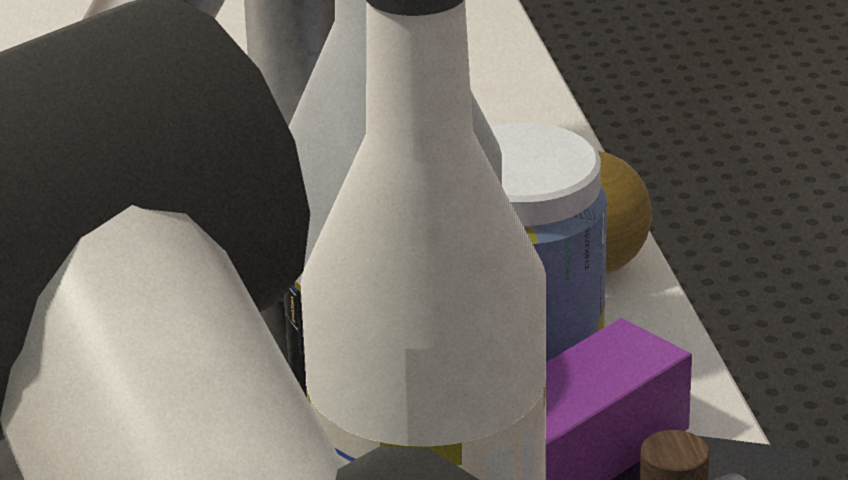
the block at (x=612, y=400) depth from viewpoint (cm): 95.1
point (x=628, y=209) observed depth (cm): 106.9
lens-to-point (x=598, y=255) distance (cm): 100.3
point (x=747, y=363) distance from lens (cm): 262.6
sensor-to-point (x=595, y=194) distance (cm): 99.2
